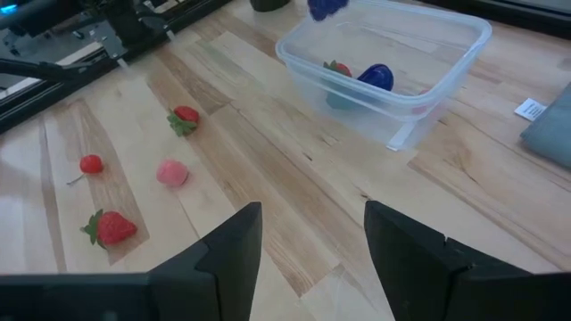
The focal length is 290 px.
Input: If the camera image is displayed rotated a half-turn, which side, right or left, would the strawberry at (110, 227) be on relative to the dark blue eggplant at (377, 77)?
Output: right
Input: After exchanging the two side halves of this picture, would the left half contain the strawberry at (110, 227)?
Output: no
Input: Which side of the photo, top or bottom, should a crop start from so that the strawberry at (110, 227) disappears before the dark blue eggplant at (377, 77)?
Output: bottom
